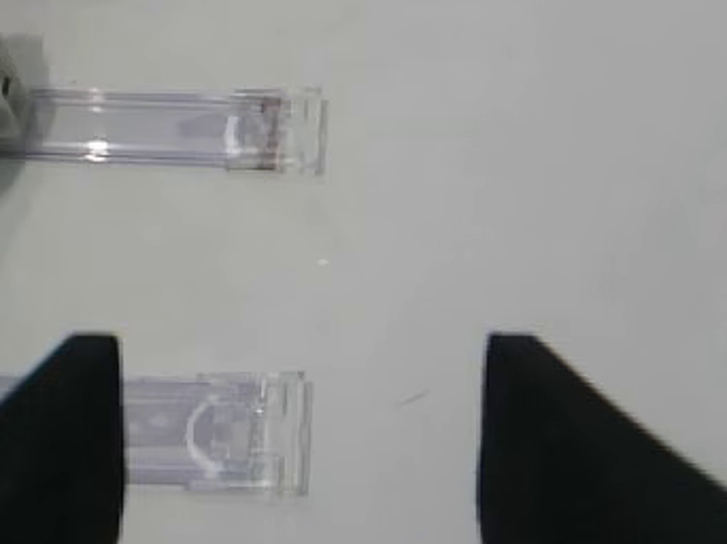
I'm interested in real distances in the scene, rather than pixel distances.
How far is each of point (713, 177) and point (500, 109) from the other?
0.273 ft

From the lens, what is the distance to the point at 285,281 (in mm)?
370

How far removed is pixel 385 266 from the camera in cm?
37.4

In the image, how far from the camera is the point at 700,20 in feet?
1.452

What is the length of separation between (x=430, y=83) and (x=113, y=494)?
0.326 metres

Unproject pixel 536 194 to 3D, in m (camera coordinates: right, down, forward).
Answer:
(0.065, -0.029, 0.393)

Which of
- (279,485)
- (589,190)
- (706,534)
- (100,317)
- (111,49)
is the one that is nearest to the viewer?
(706,534)

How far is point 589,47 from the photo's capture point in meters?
0.433

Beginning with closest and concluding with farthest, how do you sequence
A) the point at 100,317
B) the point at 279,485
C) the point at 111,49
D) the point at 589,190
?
the point at 279,485, the point at 100,317, the point at 589,190, the point at 111,49

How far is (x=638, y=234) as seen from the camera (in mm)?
385

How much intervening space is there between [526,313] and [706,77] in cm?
13.8

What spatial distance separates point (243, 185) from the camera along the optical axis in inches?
15.39

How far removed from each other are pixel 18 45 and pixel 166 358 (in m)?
0.164

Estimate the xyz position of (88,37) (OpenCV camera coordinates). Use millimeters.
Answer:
(-117, -100, 429)

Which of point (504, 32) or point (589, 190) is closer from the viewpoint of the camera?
point (589, 190)

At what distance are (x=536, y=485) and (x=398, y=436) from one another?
9.50 inches

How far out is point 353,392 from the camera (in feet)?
1.143

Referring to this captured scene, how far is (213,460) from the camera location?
1.096 feet

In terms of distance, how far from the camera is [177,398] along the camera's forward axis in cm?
34.5

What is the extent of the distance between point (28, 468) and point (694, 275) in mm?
324

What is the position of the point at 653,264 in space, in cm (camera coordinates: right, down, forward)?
(10.3, -0.3, 37.9)

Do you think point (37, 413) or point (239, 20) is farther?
point (239, 20)

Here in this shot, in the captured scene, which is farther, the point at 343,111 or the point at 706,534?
the point at 343,111
